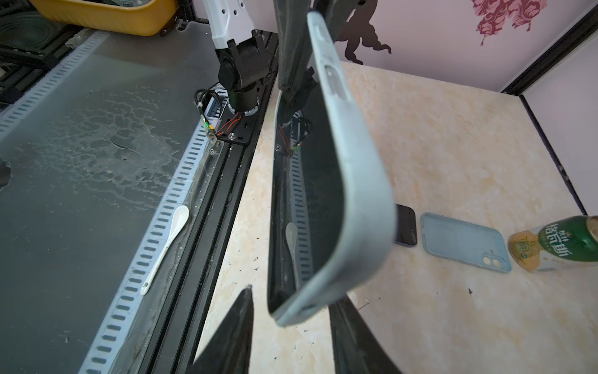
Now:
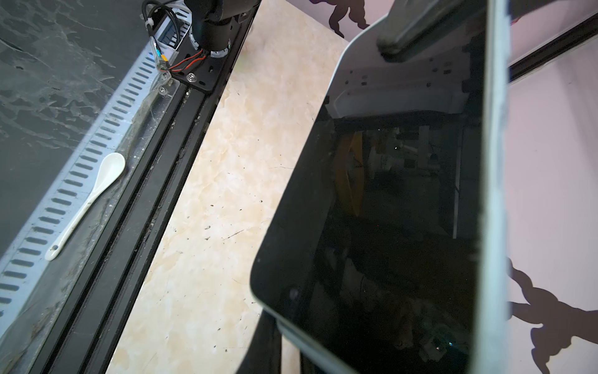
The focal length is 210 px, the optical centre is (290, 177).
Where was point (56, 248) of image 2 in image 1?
[147, 284]
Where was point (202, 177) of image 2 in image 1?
[247, 214]
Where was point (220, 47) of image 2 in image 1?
[251, 106]
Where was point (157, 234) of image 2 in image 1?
[216, 268]
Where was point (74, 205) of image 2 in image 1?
[157, 250]
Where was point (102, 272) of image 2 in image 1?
[177, 304]
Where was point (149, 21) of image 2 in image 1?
[199, 104]
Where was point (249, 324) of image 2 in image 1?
[304, 354]
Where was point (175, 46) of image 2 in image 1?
[219, 116]
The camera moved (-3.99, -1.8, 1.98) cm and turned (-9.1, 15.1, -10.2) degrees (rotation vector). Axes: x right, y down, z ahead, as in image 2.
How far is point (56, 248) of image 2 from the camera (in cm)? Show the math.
In image 1: (147, 284)
Lens distortion: small, but non-square pixels can throw off triangulation
Estimated depth ≈ 23.3 cm
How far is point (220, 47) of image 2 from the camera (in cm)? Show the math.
In image 1: (251, 106)
Lens distortion: small, but non-square pixels can throw off triangulation
Estimated depth ≈ 36.2 cm
